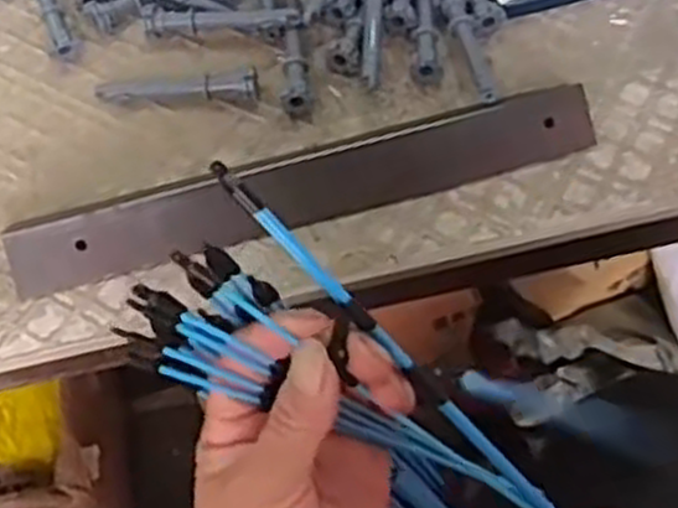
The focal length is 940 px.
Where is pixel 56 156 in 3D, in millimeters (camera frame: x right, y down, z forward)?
(-159, -55, 530)

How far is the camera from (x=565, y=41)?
1.826 feet

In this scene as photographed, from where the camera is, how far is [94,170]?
1.726 feet

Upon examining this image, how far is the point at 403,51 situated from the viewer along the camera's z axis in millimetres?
561

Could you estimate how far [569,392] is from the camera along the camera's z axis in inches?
44.49

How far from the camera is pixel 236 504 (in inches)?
13.25

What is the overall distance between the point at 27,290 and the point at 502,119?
10.51 inches

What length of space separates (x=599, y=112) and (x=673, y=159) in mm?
48

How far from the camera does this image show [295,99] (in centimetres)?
53.5

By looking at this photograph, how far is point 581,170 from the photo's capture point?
20.16 inches

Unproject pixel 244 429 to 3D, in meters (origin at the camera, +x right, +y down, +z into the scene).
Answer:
(-0.035, 0.064, 0.354)

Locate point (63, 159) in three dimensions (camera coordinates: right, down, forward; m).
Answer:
(-0.155, -0.054, 0.529)

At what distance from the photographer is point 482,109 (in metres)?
0.511

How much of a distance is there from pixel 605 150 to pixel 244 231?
7.96 inches

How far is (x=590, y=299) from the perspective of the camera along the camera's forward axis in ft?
3.595
